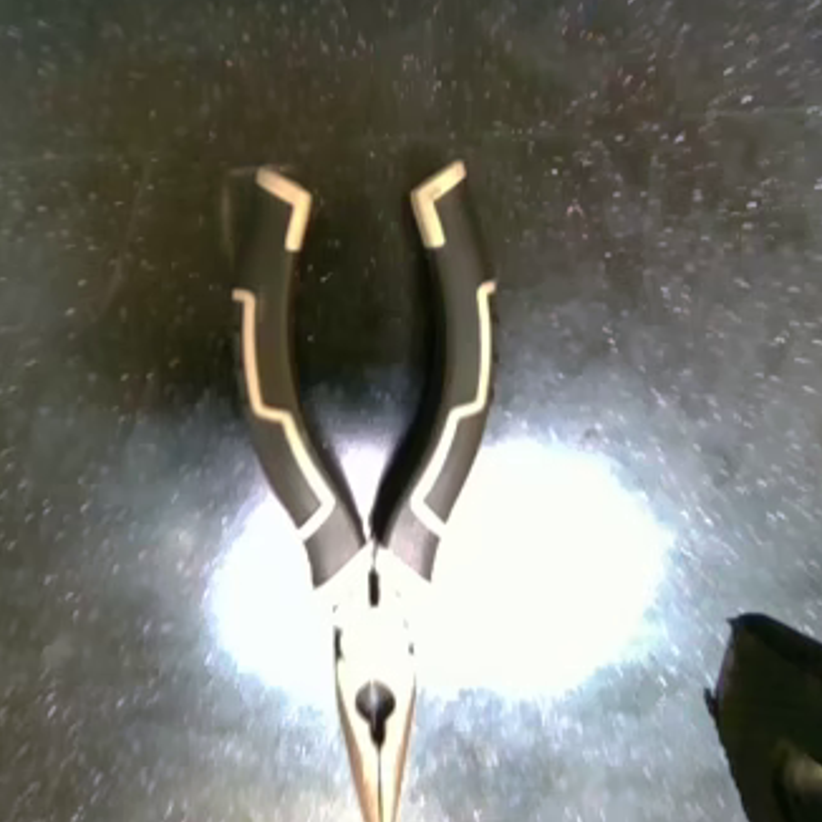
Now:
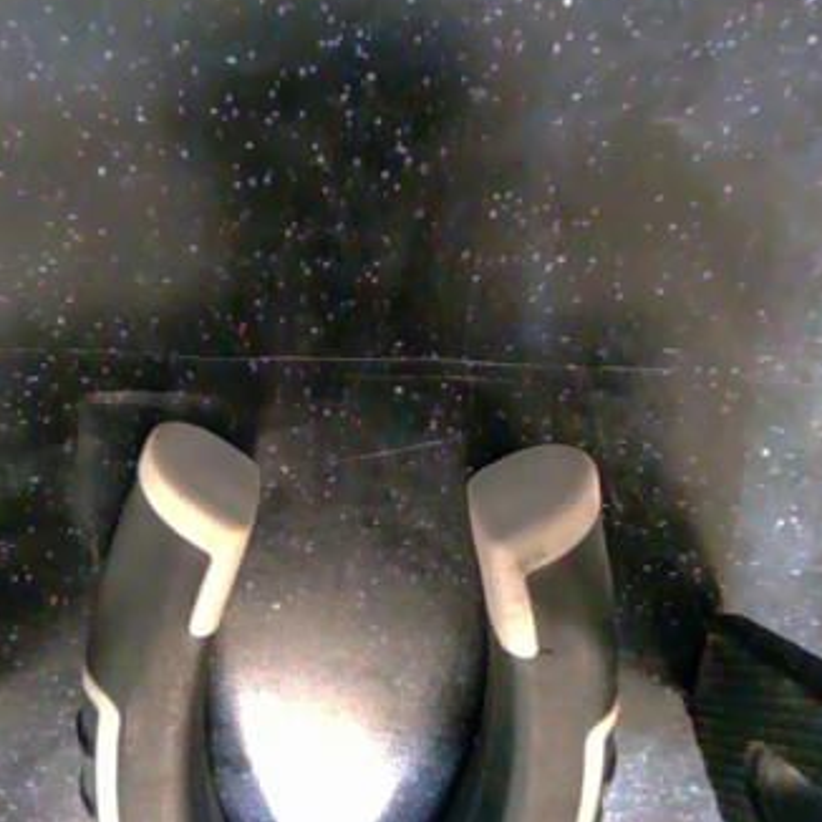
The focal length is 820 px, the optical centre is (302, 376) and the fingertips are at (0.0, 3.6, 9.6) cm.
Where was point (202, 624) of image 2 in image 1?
[292, 243]
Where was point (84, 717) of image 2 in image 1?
[235, 315]
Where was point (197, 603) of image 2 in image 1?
[289, 232]
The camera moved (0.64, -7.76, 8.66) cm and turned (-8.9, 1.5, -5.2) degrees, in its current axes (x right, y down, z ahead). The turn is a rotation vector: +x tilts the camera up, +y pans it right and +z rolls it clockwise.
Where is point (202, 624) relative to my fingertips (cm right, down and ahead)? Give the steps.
Same point in image 1: (292, 243)
Lens distortion: small
Corrected for the turn = (292, 243) rotated by (8.9, -1.5, 5.2) degrees = (288, 106)
Shift in y = 106 − 624 = -518 px
Pixels from centre = 106 − 376 = -270 px
Depth = (focal length × move down − pixels from centre × move ahead) ÷ shift = (820 × (-7.76) − (-270) × 8.66) ÷ (-518) = (-6363.2 − (-2338.2)) ÷ (-518) = -4025 ÷ (-518) = 7.8 cm
Right of the camera = (x − centre x) × depth ÷ focal length = (202 − 302) × 7.8 ÷ 820 = -1.0 cm
Down from the camera = (y − centre y) × depth ÷ focal length = (624 − 376) × 7.8 ÷ 820 = 2.4 cm
From the fingertips = (right, down, depth) − fingertips = (-1.0, 2.4, 7.8) − (0.0, 3.6, 9.6) = (-1.0, -1.2, -1.8) cm
Would closing now pinch that exact spot? no
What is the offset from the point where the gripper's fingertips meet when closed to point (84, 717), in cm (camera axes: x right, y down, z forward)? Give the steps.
Same point in image 1: (235, 315)
Lens distortion: small
Corrected for the turn = (235, 315) rotated by (8.9, -1.5, 5.2) degrees = (223, 177)
Shift in y = 177 − 717 = -540 px
Pixels from centre = 177 − 376 = -199 px
Depth = (focal length × move down − pixels from centre × move ahead) ÷ shift = (820 × (-7.76) − (-199) × 8.66) ÷ (-540) = (-6363.2 − (-1723.34)) ÷ (-540) = -4639.86 ÷ (-540) = 8.6 cm
Right of the camera = (x − centre x) × depth ÷ focal length = (84 − 302) × 8.6 ÷ 820 = -2.3 cm
Down from the camera = (y − centre y) × depth ÷ focal length = (717 − 376) × 8.6 ÷ 820 = 3.6 cm
From the fingertips = (right, down, depth) − fingertips = (-2.3, 3.6, 8.6) − (0.0, 3.6, 9.6) = (-2.3, 0.0, -1.0) cm
Would closing now pinch that exact spot? maybe
